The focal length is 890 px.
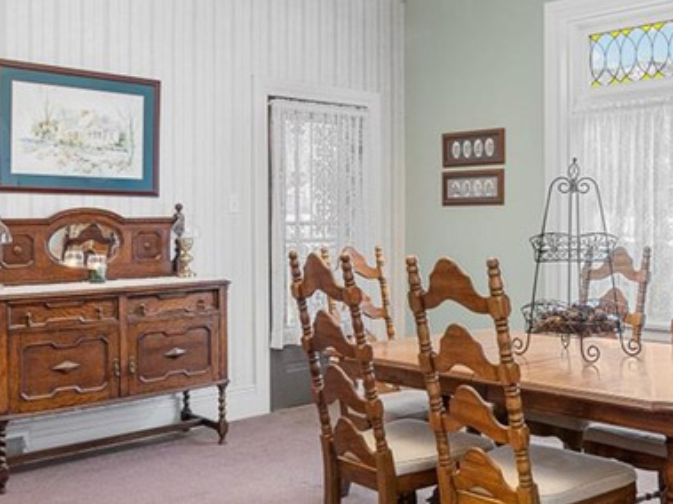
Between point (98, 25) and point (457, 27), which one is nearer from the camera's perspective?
point (98, 25)

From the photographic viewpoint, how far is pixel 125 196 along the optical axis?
5.24 m

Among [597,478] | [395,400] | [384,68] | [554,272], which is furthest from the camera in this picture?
[384,68]

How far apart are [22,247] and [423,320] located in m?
3.01

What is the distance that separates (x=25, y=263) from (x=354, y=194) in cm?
223

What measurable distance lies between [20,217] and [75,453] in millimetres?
1251

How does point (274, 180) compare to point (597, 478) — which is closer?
point (597, 478)

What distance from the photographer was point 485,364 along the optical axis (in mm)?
2387

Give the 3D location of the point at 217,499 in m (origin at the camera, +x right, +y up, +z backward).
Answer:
(-0.50, -1.10, -4.08)

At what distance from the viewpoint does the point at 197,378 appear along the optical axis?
16.5 feet

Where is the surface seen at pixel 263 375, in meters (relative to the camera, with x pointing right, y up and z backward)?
(-0.43, -0.79, -5.82)

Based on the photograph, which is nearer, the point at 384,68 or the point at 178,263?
the point at 178,263

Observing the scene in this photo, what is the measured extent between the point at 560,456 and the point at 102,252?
10.3 ft

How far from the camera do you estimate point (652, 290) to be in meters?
4.97

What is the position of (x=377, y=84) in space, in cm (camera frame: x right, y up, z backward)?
(32, 119, -637)

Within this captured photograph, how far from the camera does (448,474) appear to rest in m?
2.64

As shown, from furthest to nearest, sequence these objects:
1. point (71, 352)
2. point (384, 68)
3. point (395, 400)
point (384, 68) > point (71, 352) > point (395, 400)

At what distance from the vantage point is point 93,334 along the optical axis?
15.2 feet

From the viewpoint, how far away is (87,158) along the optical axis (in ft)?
16.7

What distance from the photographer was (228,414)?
562cm

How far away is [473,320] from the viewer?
595 centimetres

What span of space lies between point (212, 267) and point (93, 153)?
97 centimetres

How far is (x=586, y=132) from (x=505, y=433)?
11.0 feet
